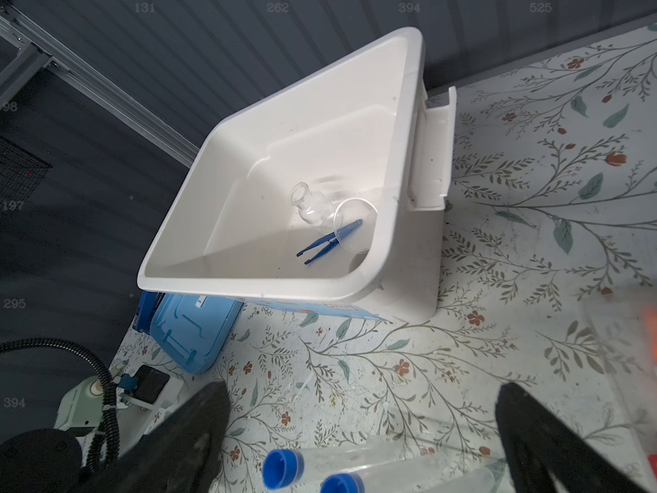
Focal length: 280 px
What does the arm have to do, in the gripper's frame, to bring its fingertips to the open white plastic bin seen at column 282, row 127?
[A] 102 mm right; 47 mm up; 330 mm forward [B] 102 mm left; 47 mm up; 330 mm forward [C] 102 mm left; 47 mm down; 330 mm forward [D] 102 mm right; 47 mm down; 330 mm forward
B
